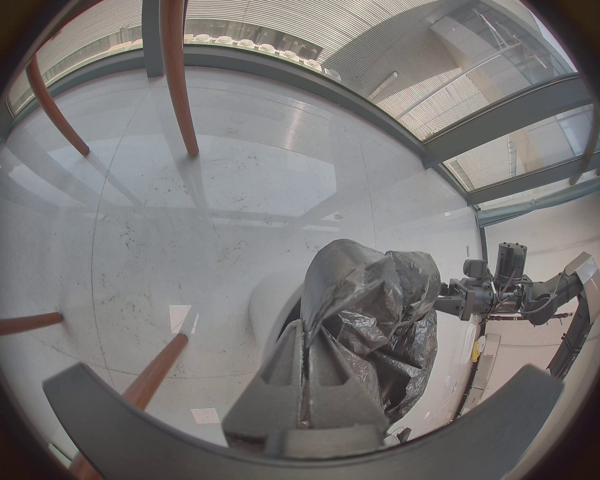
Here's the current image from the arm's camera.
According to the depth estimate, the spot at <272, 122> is 474 mm from the camera.
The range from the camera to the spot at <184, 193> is 326 mm.
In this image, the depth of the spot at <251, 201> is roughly 398 mm.
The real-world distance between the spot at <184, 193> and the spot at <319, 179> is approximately 393 mm.
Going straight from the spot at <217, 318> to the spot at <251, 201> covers 287 mm.
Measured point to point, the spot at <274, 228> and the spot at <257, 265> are 103 mm apart.
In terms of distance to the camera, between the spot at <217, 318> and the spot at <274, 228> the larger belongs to the spot at <274, 228>.
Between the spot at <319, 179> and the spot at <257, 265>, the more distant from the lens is the spot at <319, 179>.
